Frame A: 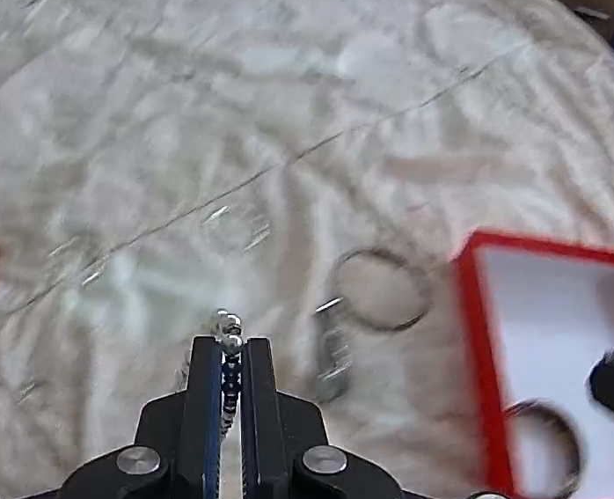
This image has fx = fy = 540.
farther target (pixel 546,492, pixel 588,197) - pixel 588,197
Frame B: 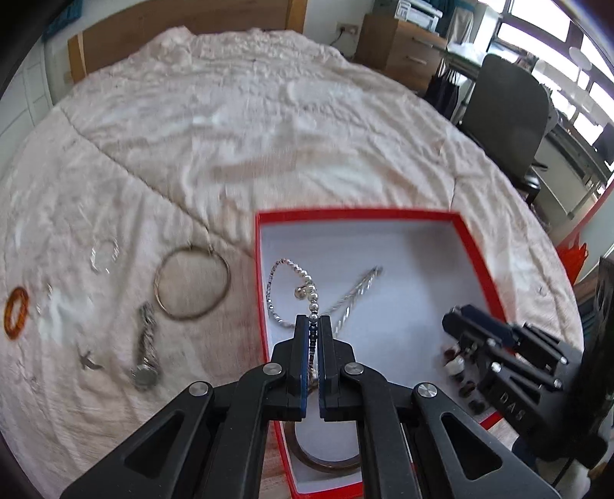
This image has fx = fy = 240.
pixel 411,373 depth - 16.6 centimeters
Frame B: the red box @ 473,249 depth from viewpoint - 20.0 centimeters
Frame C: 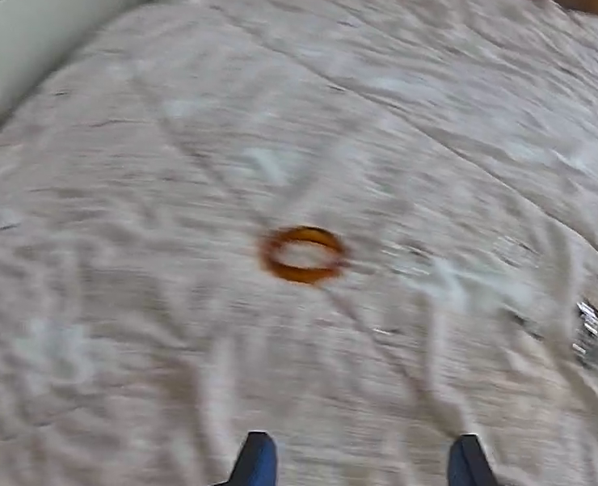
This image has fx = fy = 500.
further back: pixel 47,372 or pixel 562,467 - pixel 47,372
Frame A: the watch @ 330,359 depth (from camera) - 33.2 centimeters
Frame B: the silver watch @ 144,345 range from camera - 14.0 centimeters
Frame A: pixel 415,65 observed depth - 60.9 centimeters
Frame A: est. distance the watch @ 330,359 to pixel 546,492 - 17.3 centimeters
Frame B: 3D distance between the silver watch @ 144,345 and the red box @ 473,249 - 30.8 centimeters
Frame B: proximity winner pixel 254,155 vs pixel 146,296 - pixel 146,296
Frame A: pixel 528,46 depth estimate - 72.8 centimeters
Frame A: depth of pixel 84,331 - 30.2 centimeters
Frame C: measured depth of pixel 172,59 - 92.3 centimeters
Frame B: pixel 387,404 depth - 6.1 centimeters
